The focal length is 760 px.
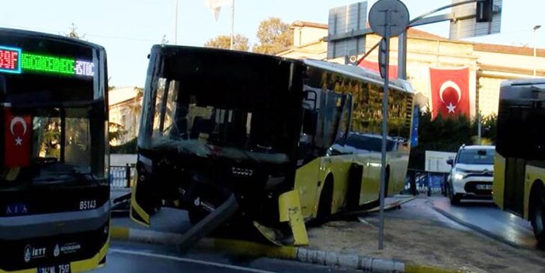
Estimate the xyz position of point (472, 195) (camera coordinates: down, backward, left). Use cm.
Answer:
(182, -2348, -618)

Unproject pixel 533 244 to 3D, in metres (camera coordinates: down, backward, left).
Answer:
(1.98, -13.95, -4.80)

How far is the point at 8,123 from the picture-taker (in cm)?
685

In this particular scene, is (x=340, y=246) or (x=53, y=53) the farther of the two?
(x=340, y=246)

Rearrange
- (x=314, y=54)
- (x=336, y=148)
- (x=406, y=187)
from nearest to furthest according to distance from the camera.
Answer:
(x=336, y=148) → (x=406, y=187) → (x=314, y=54)

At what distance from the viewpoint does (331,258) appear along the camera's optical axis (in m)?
11.2

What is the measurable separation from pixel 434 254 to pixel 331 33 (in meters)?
17.4

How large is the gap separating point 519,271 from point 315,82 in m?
4.57

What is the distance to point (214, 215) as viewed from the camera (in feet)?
36.3

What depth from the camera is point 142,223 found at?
39.1ft

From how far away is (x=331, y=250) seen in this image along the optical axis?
11.7 meters

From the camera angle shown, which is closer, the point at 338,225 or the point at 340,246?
the point at 340,246

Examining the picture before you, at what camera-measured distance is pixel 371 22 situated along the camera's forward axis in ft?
38.9

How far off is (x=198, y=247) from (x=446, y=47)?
152 feet

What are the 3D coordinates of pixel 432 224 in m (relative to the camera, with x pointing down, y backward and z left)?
(1.87, -16.17, -3.40)

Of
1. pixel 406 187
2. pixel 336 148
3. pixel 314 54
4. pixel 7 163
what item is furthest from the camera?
pixel 314 54

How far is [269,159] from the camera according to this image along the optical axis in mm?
11656

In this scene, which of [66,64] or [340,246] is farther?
[340,246]

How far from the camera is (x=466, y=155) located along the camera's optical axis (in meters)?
24.4

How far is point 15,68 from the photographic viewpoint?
277 inches

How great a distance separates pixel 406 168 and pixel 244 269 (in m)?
11.9

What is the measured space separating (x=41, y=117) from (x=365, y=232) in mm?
8058

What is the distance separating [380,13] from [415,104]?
36.9 feet
